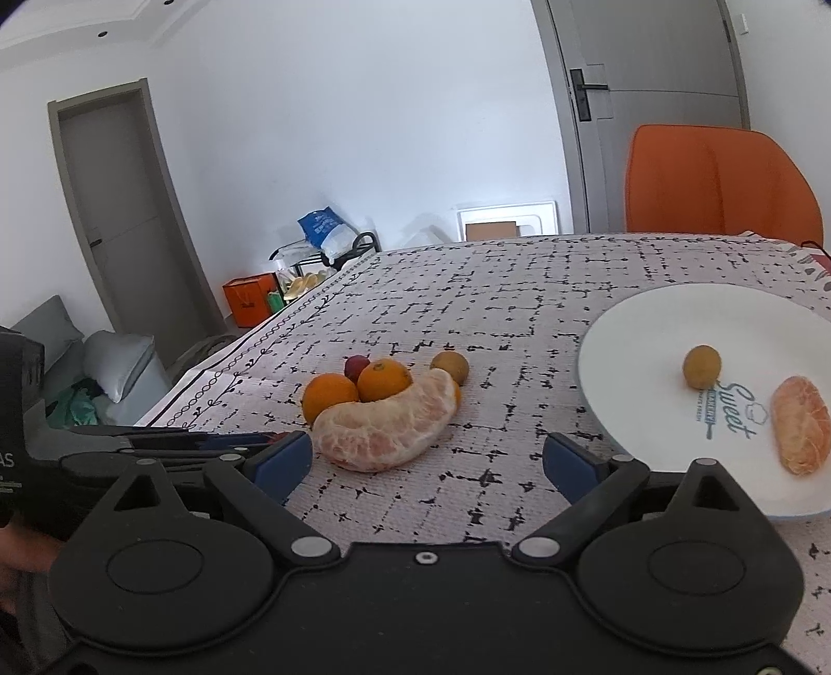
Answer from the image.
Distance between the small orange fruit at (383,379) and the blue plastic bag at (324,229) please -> 1.810 m.
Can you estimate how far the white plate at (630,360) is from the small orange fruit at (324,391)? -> 0.192 m.
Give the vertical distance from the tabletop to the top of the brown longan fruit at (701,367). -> 0.027 m.
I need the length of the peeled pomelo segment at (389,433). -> 0.083 m.
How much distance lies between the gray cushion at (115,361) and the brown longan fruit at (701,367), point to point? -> 1.826 m.
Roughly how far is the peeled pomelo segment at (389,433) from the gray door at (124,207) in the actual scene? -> 2.712 m.
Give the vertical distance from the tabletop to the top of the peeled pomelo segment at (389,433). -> 0.030 m.
